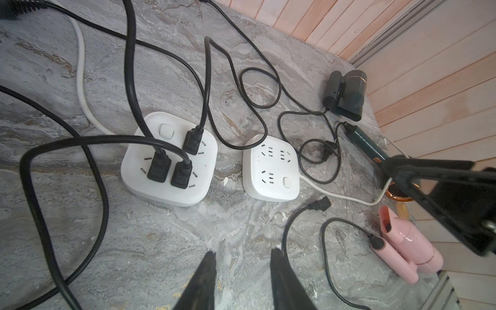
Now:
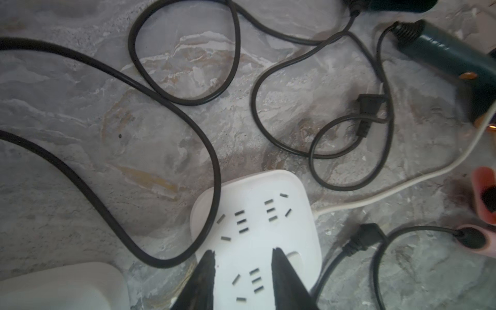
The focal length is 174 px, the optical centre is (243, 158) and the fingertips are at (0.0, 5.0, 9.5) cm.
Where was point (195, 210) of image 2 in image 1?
[252, 139]
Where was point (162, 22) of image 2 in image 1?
[252, 74]
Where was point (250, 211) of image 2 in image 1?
[274, 150]
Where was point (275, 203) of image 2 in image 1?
[284, 153]
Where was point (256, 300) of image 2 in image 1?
[269, 185]
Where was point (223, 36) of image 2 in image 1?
[272, 90]
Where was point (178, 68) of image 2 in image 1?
[253, 91]
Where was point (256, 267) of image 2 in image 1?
[272, 173]
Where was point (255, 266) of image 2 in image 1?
[272, 172]
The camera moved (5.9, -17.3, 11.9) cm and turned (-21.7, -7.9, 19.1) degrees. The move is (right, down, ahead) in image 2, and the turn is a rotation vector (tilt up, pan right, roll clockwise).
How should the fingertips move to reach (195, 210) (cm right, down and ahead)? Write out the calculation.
Match in image 1: (252, 139)
Lens distortion: small
Corrected for the turn = (252, 139) rotated by (21.7, 7.9, -19.1) degrees = (259, 59)
Disparity in y = 59 - 210 = -151 px
Pixels from centre = 59 - 158 = -99 px
Depth = (focal length · move down - pixels from centre · move ahead) / disparity = (174 · (-17.3) - (-99) · 11.9) / (-151) = (-3010.2 - (-1178.1)) / (-151) = -1832.1 / (-151) = 12.1 cm
Right of the camera ≈ -3.3 cm
Down from the camera ≈ 3.4 cm
Offset = (right, down, depth) - fingertips = (-3.3, 3.4, 12.1) - (0.0, 5.0, 9.5) = (-3.3, -1.6, 2.6) cm
Between the fingers? no
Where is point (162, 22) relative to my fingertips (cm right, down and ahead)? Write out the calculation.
Match in image 1: (252, 74)
Lens distortion: small, but non-square pixels can throw off triangulation
Estimated depth ≈ 15.6 cm
Right of the camera ≈ -7.3 cm
Down from the camera ≈ -11.5 cm
Offset = (right, down, depth) - fingertips = (-7.3, -11.5, 15.6) - (0.0, 5.0, 9.5) = (-7.3, -16.5, 6.1) cm
Between the fingers? no
